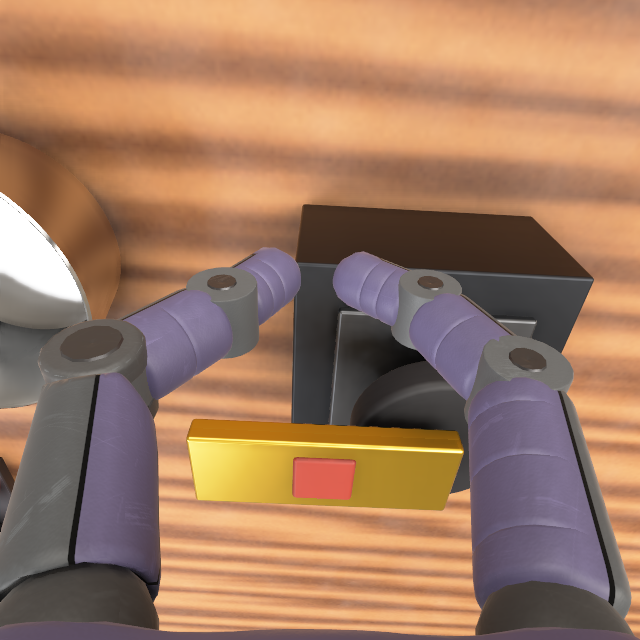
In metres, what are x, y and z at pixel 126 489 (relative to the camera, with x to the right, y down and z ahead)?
(-0.028, 0.024, 0.065)

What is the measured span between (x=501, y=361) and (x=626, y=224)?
29.7 cm

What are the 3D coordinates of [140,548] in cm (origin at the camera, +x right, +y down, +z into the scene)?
(-2.4, 3.0, 6.0)

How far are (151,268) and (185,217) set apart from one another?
2.04 inches

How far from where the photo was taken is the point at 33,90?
27.3 centimetres

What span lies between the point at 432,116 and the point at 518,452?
256mm

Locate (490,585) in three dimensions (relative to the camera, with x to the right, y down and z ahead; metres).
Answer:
(0.023, 0.036, 0.061)

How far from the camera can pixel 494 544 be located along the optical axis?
6.3 cm

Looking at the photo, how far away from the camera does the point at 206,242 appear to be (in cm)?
32.8

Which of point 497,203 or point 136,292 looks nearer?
point 497,203

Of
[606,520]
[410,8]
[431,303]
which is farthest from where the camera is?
[410,8]

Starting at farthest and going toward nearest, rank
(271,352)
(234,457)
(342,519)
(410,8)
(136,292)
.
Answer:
(342,519)
(271,352)
(136,292)
(410,8)
(234,457)

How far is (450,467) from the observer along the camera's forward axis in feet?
0.708

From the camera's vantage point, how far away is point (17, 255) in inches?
13.01

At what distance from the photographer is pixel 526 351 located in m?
0.093

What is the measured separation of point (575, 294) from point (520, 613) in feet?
0.747

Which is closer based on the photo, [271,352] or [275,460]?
[275,460]

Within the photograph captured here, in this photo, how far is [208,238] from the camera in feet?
1.070

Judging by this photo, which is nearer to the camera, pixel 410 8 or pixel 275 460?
pixel 275 460

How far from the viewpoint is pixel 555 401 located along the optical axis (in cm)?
8.2

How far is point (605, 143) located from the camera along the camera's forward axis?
28.6cm

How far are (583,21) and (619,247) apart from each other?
153 millimetres

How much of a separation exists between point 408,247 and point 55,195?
209mm
